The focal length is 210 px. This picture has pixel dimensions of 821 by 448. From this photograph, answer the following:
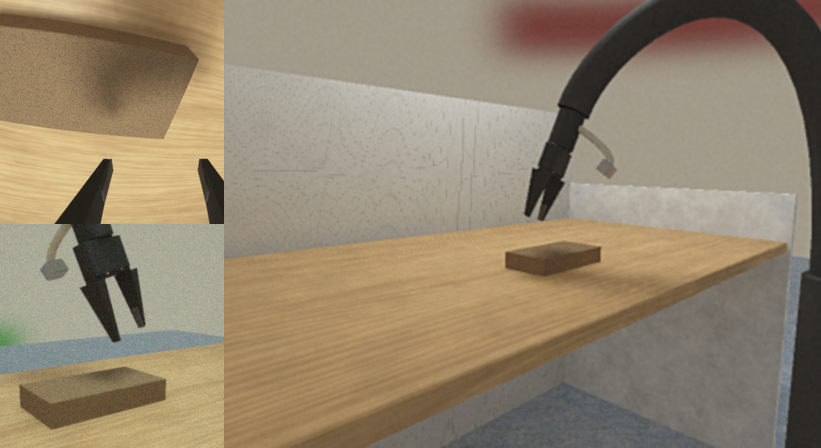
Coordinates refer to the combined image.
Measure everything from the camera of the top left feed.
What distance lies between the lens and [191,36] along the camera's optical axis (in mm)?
181

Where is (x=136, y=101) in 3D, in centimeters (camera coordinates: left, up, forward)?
(-2.2, 0.9, 18.8)

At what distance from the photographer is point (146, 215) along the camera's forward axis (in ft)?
1.453

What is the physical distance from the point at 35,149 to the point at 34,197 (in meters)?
0.150

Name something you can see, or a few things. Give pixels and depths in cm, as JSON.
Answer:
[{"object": "box", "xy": [82, 76], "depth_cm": 16.9}]

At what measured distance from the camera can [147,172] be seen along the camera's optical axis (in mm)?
321

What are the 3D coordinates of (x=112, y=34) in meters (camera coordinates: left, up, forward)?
(0.000, 0.064, 0.165)

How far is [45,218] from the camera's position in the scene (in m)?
0.431

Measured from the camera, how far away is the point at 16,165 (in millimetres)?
297

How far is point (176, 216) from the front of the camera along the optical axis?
47.1 centimetres

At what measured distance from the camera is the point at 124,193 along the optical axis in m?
0.360

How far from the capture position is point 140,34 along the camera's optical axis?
181 millimetres
